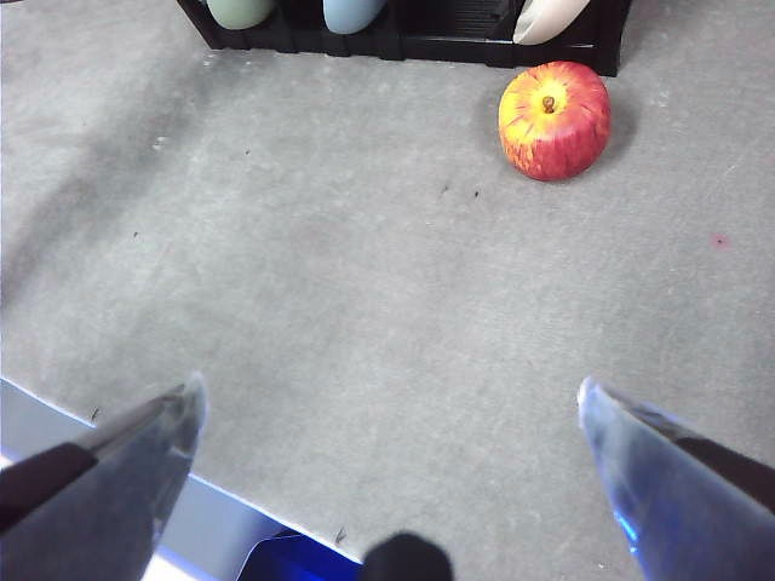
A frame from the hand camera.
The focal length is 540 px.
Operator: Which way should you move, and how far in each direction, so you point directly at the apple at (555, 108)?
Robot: 9.8 centimetres right, then 5.4 centimetres up.
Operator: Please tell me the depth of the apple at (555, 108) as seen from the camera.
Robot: 33.8 centimetres.
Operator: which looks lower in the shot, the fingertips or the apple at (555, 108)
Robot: The fingertips.
